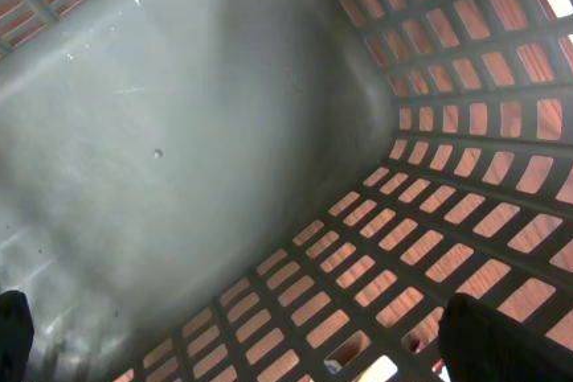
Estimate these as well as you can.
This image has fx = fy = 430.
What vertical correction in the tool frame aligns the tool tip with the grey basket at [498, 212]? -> Down 5.0 cm.
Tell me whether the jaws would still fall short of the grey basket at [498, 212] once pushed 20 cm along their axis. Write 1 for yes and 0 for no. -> 0
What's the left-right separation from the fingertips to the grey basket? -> Right 14.1 cm.
